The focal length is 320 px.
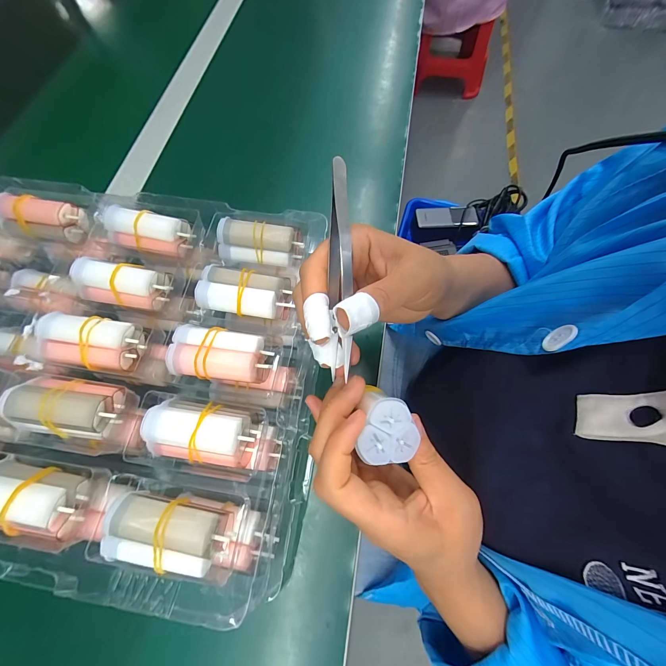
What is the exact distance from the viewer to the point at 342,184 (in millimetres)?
184

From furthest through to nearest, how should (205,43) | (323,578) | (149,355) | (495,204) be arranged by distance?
(205,43) → (495,204) → (149,355) → (323,578)

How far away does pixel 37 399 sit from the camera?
0.677 feet

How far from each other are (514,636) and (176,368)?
0.860ft

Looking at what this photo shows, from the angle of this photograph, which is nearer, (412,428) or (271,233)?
(412,428)

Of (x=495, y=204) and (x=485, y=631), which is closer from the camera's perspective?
(x=485, y=631)

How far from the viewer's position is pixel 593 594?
15.1 centimetres

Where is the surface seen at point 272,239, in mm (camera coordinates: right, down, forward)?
(-48, -75, 254)

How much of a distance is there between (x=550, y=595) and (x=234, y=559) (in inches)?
6.99

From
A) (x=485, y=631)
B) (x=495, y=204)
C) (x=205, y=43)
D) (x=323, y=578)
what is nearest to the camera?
(x=485, y=631)

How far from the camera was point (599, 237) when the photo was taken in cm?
19.6

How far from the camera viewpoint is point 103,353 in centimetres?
22.0

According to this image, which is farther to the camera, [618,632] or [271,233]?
[271,233]

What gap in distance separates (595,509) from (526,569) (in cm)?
5.5

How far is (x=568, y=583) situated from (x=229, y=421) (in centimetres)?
20.3

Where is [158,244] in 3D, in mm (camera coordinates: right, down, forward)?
(-147, -74, 265)

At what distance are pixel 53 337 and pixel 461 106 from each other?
6.745 ft

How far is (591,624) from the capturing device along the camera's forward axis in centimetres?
14.5

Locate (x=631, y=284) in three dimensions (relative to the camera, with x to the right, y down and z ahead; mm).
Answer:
(147, -24, 156)

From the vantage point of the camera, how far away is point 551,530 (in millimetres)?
177

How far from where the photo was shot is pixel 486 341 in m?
0.250

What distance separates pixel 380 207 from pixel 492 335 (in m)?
0.191

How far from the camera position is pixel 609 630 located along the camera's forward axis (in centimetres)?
13.9
